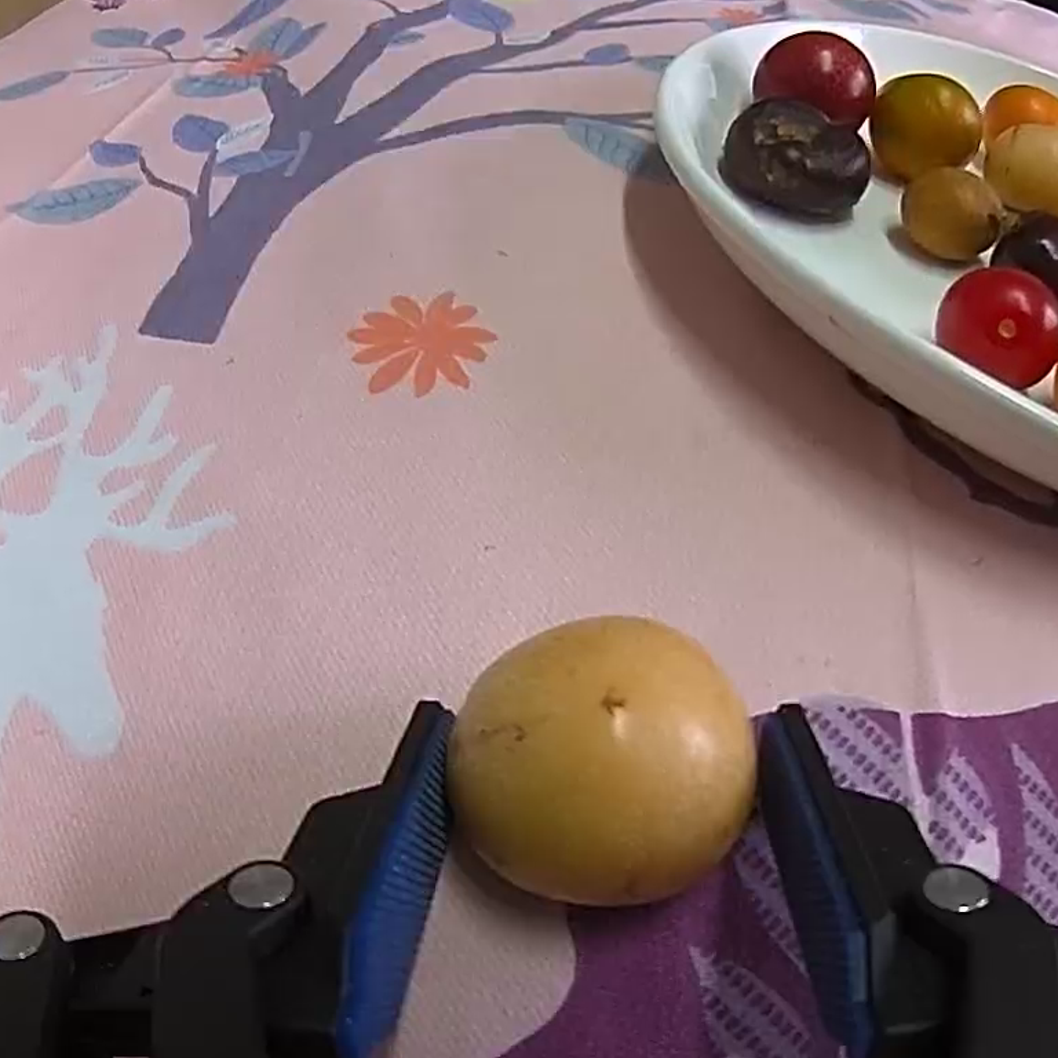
Vertical direction in the photo, the tan round fruit located at (604, 741) to the white oval plate located at (832, 294): up.
Carrying the white oval plate located at (832, 294) to the tan round fruit located at (604, 741) means a horizontal move to the left in the frame.
Moving the pink cloth located at (281, 336) over to the white oval plate located at (832, 294) requires a horizontal shift in the frame to the right.
